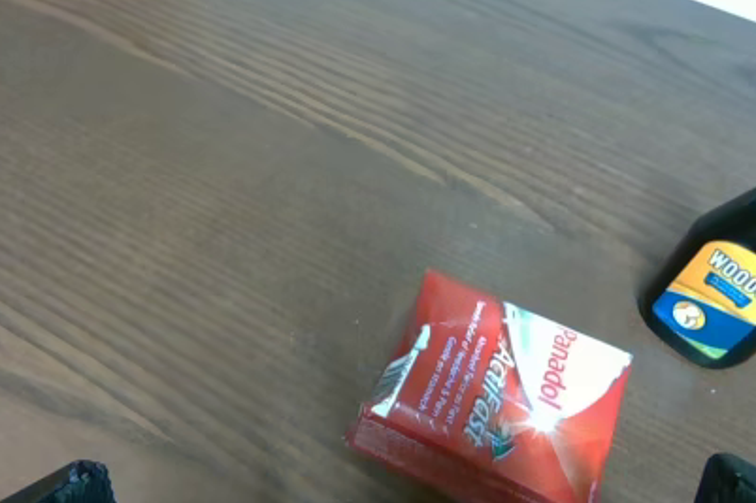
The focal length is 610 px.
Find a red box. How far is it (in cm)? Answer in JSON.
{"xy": [489, 411], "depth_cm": 20.3}
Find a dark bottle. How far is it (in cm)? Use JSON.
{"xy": [739, 279], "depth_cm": 23.4}
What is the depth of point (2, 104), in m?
0.308
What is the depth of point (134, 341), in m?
0.237
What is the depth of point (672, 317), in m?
0.266
